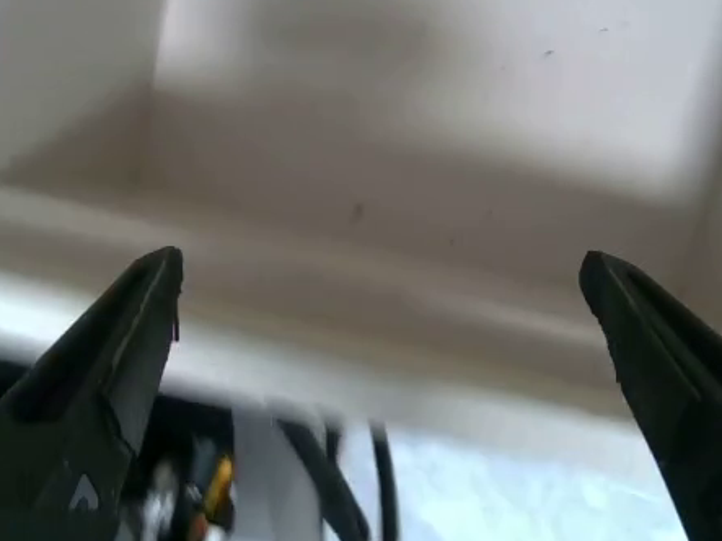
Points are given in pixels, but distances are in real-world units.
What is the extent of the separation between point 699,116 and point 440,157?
0.15 metres

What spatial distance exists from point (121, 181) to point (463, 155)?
20.3cm

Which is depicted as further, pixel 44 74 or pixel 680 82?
pixel 680 82

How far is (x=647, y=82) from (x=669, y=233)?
0.298 ft

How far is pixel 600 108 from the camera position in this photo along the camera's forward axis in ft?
1.06

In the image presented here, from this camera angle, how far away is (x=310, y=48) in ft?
1.04

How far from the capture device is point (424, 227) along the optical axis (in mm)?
333

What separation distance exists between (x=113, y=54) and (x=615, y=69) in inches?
10.99

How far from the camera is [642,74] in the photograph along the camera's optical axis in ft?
1.04

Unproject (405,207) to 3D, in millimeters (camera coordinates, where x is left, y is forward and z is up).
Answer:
(-27, 333, 39)

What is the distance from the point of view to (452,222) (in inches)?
13.11

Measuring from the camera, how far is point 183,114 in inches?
12.64

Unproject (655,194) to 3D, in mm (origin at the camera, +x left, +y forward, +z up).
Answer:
(-180, 330, 46)

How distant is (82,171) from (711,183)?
0.35 m

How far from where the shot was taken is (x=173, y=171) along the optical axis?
1.075 feet

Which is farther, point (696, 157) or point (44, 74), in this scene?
point (696, 157)

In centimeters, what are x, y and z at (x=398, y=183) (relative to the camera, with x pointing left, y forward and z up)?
(-2.3, 33.0, 5.4)

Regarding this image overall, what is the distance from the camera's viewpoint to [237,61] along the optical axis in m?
0.32

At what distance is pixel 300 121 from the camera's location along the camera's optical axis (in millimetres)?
324

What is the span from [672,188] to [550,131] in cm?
8.3

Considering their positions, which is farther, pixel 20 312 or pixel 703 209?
pixel 703 209
